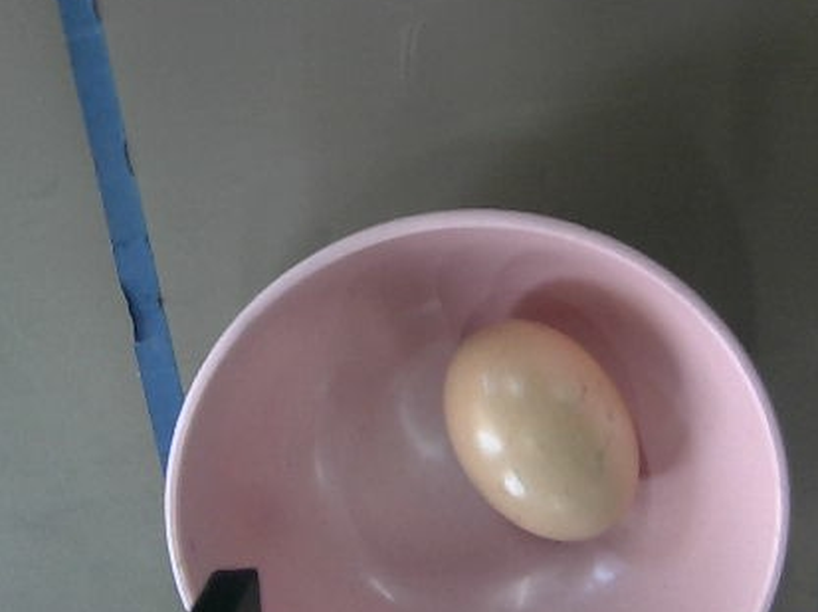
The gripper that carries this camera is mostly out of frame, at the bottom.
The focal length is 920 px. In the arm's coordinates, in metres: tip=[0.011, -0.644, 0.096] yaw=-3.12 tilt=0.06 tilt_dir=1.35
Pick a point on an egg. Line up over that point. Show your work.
Egg: at (541, 430)
Going straight down, the gripper lands at: (519, 468)
Offset right in the picture ~ 0.005 m
Offset up in the picture ~ 0.009 m
Picture right, in the arm's axes = (cos(yaw), sin(yaw)) = (cos(-3.12), sin(-3.12)) = (-1.000, -0.022)
Picture up, in the arm's axes = (-sin(yaw), cos(yaw)) = (0.022, -1.000)
Move = offset right * picture right + offset up * picture up = 0.005 * (-1.000, -0.022) + 0.009 * (0.022, -1.000) = (-0.005, -0.009) m
Goal = tip + move = (0.011, -0.644) + (-0.005, -0.009) = (0.006, -0.653) m
Distance to move = sqrt((-0.005)**2 + (-0.009)**2) = 0.010 m
Lined up already (within 0.02 m)? 0.010 < 0.02, so yes
